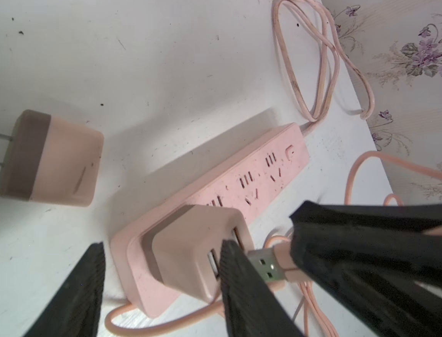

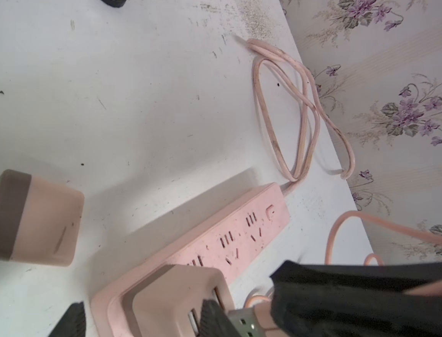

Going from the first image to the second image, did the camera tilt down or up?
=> Up.
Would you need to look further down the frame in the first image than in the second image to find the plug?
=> No.
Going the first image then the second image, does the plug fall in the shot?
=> Yes.
